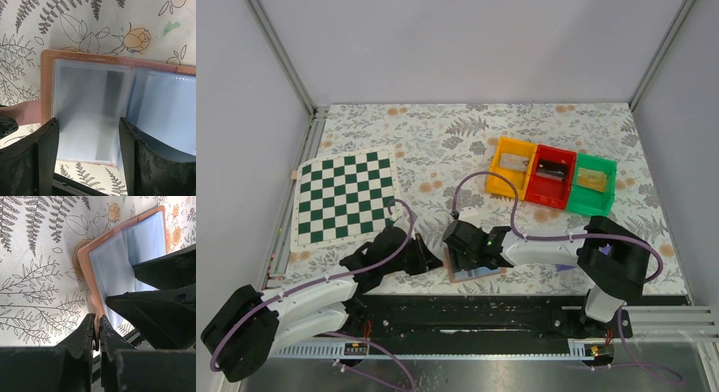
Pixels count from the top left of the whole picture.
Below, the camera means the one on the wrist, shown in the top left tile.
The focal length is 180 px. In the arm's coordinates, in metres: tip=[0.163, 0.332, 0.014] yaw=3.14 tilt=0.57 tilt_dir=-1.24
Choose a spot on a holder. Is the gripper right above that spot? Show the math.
Holder: at (185, 106)
Going straight down, the gripper lands at: (89, 121)
Error right in the image ≈ 0.073 m
Error up in the image ≈ 0.018 m
Image right, in the arm's axes = (cos(yaw), sin(yaw)) = (cos(3.14), sin(3.14)) = (-1.000, 0.002)
Image up, in the arm's axes = (-sin(yaw), cos(yaw)) = (-0.002, -1.000)
Move = error right × image right + error up × image up = 0.073 × (-1.000, 0.002) + 0.018 × (-0.002, -1.000) = (-0.073, -0.018) m
Target = tip + move = (0.163, 0.332) + (-0.073, -0.018) = (0.090, 0.314) m
Length of the move = √((-0.073)² + (-0.018)²) = 0.075 m
Lined up (within 0.02 m)? 0.075 ≥ 0.02, so no
